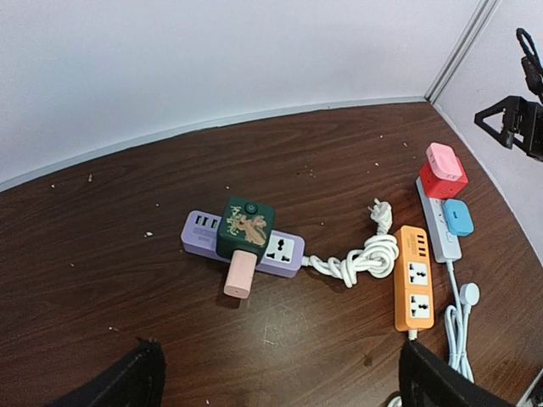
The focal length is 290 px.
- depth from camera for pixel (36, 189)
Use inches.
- Judging by eye, pixel (36, 189) is 14.6 inches from the camera.
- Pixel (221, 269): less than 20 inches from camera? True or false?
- true
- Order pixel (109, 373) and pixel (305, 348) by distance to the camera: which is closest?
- Comparing pixel (109, 373) and pixel (305, 348), the smaller distance from the camera belongs to pixel (109, 373).
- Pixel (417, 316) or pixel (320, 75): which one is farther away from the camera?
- Comparing how far pixel (417, 316) and pixel (320, 75) are from the camera, the farther is pixel (320, 75).
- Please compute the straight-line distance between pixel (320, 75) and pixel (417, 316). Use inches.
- The Euclidean distance from pixel (320, 75) to pixel (417, 316) measures 18.3 inches.
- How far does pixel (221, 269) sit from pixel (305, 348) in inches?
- The straight-line distance between pixel (305, 348) and pixel (221, 269) is 6.0 inches.
